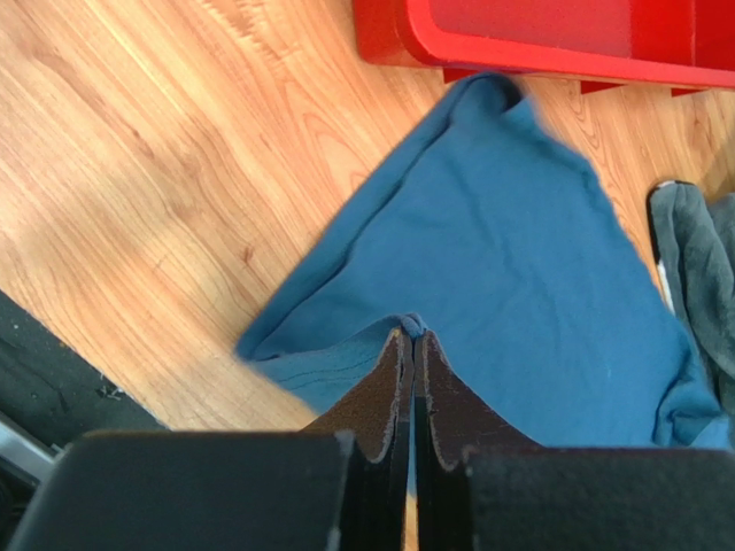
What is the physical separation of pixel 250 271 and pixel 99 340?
3.03 inches

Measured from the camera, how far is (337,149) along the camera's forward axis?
29.5 centimetres

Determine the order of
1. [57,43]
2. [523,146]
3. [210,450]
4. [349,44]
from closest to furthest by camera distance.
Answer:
1. [210,450]
2. [57,43]
3. [349,44]
4. [523,146]

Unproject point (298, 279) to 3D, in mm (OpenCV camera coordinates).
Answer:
(-39, 2, 288)

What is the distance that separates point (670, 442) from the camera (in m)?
0.497

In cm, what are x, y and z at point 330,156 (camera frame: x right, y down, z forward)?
(-2.1, -6.9, 29.3)

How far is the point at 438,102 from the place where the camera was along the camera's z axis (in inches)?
12.95

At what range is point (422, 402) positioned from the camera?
0.292ft

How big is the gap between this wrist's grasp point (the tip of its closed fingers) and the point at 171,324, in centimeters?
15.6

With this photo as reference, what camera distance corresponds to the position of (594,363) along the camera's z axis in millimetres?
434

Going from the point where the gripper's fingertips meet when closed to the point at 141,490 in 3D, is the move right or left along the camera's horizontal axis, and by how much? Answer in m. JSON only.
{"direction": "left", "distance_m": 0.028}

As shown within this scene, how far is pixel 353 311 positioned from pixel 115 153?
148 millimetres

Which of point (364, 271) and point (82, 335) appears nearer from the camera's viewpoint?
point (82, 335)

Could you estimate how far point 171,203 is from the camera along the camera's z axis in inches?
9.97

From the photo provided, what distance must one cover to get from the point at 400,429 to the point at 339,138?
241 millimetres

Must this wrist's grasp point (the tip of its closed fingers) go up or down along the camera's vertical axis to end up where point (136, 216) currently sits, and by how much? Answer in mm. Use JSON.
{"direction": "up", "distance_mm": 48}

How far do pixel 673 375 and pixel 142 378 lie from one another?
0.507m

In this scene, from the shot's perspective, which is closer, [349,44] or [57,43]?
[57,43]

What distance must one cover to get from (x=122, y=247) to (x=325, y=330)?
0.113 metres

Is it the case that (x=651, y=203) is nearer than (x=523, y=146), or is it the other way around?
(x=523, y=146)

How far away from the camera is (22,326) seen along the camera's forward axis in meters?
0.232

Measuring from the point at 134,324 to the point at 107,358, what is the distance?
0.019m

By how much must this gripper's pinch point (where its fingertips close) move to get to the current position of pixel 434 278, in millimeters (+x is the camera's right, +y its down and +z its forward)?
(32, -18, 187)

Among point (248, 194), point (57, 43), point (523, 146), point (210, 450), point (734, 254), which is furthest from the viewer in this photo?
point (734, 254)

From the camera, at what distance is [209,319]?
0.874ft

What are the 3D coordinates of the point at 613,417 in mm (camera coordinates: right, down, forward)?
(238, 137, 455)

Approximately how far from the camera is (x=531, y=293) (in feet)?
1.266
